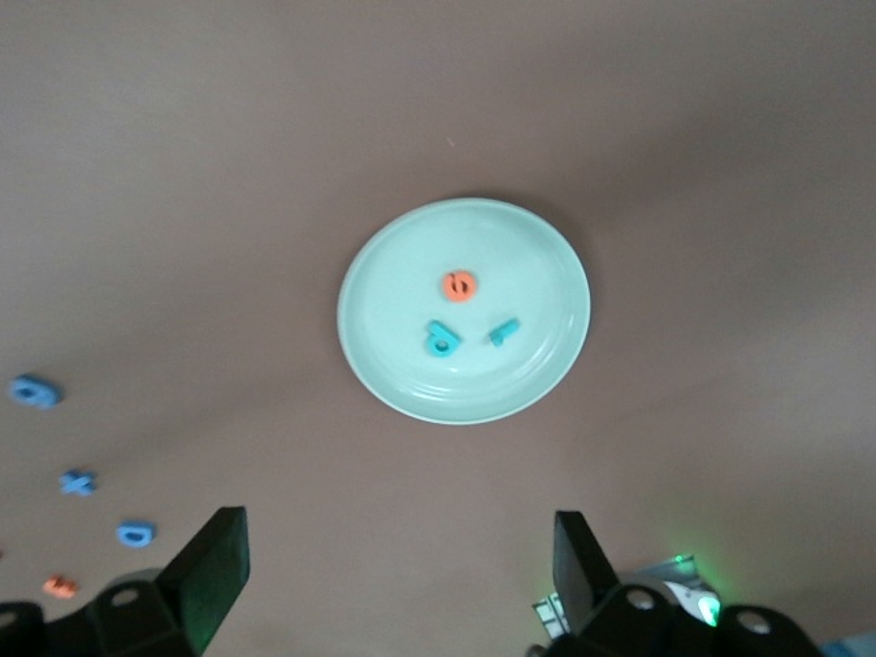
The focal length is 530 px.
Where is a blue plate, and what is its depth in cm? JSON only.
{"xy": [470, 362], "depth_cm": 46.0}
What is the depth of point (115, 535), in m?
0.548
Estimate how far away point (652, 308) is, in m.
0.447
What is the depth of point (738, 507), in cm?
57.1
